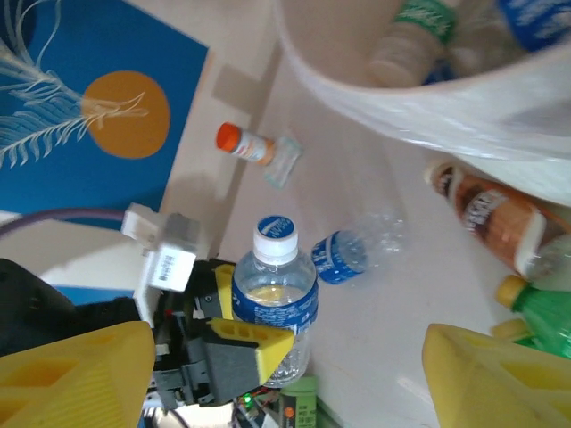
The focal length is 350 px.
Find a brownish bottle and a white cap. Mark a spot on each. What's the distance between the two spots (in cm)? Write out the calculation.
Brownish bottle: pixel (526, 236), depth ≈ 28.8 cm
White cap: pixel (274, 232), depth ≈ 23.5 cm
Gap across the image ≈ 20.8 cm
Depth gap = 28.8 − 23.5 = 5.3 cm
Total distance = √(gap across the image² + depth gap²) = √(20.8² + 5.3²) = 21.5 cm
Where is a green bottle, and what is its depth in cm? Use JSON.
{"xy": [546, 309], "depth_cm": 28.3}
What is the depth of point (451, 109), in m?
0.12
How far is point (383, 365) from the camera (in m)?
0.43
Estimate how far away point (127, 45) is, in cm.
62.9
